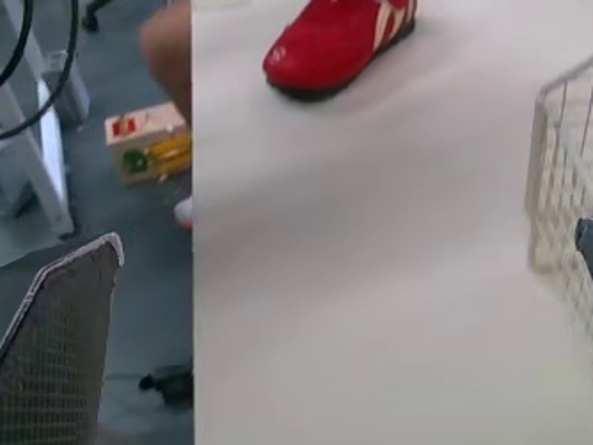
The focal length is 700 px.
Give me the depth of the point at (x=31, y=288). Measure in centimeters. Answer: 7.5cm
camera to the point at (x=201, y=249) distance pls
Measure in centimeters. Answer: 42.3cm
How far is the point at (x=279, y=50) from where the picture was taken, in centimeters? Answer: 51.7cm
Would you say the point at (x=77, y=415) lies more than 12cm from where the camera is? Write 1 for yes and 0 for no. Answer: 0
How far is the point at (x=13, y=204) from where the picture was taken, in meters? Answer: 1.603m
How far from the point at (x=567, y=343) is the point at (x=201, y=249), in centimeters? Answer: 21.3cm
